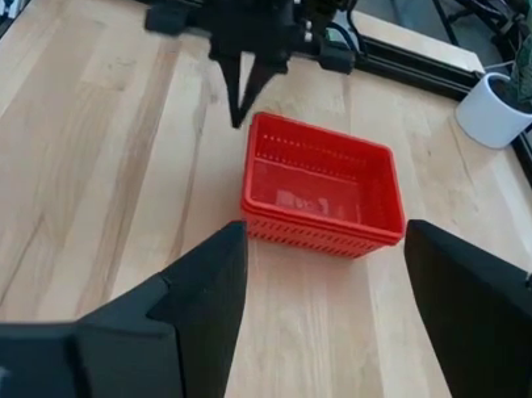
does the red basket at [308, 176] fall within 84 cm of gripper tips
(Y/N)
Y
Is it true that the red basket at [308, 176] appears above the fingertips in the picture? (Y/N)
Y
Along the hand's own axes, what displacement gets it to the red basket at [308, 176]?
1.5 cm right / 12.3 cm down / 34.6 cm forward
